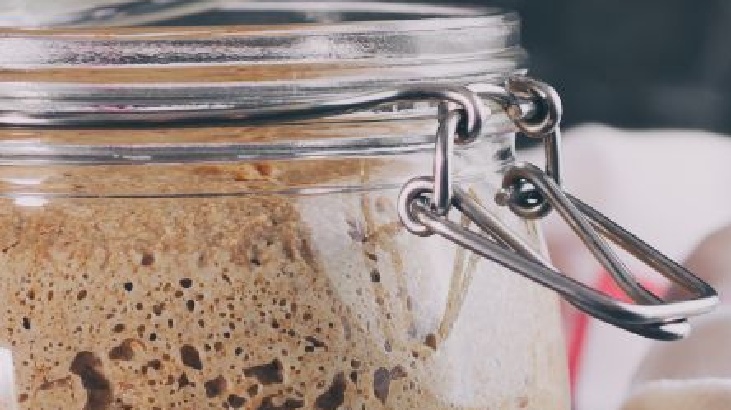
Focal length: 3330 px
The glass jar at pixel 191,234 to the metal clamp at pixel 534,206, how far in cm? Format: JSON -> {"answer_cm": 5.3}
